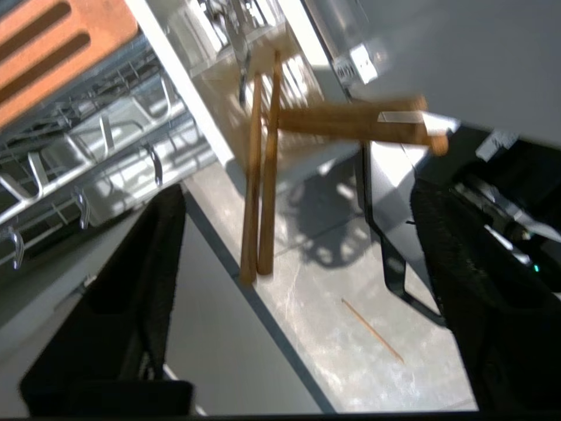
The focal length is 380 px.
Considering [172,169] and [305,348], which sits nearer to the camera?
[172,169]

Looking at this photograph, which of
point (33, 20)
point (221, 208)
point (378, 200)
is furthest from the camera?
point (221, 208)

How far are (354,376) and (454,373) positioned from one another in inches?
10.52

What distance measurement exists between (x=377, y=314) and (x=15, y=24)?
0.904 m

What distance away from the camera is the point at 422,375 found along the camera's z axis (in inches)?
40.14

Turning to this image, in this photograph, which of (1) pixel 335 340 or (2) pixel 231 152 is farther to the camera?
(1) pixel 335 340

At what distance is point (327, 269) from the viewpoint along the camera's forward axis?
89.4 centimetres

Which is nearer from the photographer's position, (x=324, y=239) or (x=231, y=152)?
(x=231, y=152)

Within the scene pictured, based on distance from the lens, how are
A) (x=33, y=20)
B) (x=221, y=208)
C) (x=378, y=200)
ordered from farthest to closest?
1. (x=221, y=208)
2. (x=378, y=200)
3. (x=33, y=20)

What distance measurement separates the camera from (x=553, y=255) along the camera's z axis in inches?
26.76

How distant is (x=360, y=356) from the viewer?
0.991 metres

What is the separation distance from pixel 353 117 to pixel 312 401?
0.960 metres

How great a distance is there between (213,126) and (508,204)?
55.8 cm

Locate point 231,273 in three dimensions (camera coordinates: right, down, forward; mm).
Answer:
(-115, 144, 878)

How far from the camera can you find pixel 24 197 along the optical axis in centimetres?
31.0

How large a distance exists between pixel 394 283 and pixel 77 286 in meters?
0.479

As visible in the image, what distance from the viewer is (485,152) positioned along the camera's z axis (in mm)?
549

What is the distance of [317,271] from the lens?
89.4 cm

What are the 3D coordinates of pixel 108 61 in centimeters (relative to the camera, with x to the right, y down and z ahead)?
(-9.4, -8.1, 20.6)

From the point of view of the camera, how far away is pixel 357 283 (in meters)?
0.907

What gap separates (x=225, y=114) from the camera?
0.706ft

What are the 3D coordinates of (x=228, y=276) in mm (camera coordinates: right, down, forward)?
(-119, 149, 862)

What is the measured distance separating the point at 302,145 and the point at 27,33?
0.528 ft
